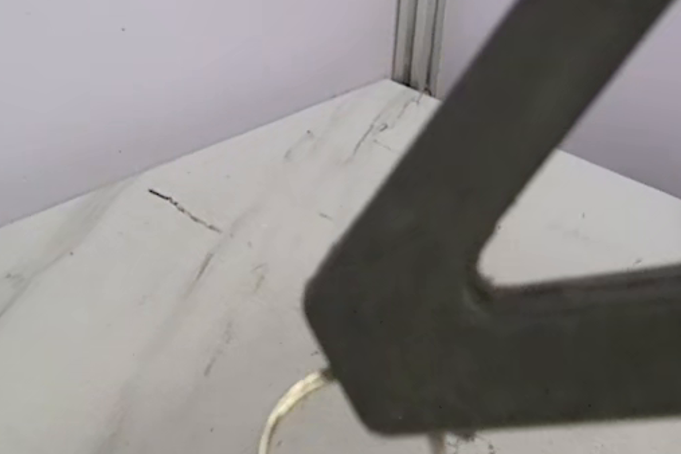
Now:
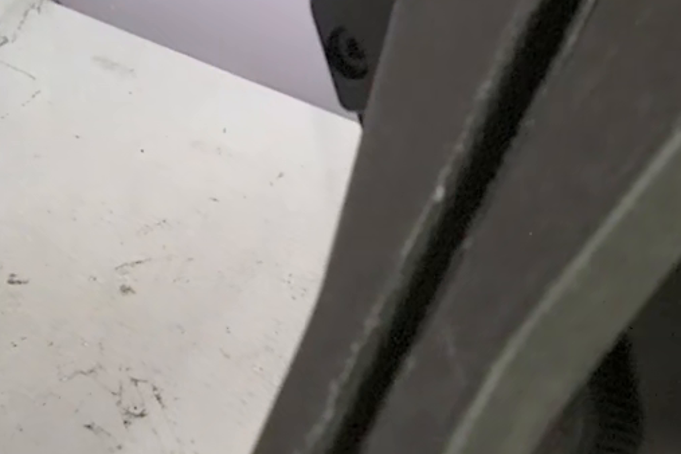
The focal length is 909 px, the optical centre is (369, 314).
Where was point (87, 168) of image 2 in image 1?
hidden
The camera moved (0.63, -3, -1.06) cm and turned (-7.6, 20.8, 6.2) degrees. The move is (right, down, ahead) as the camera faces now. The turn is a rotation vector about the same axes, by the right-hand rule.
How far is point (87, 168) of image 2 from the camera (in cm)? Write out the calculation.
Same point in image 1: hidden, so can't triangulate
Estimated depth ≈ 56.0 cm
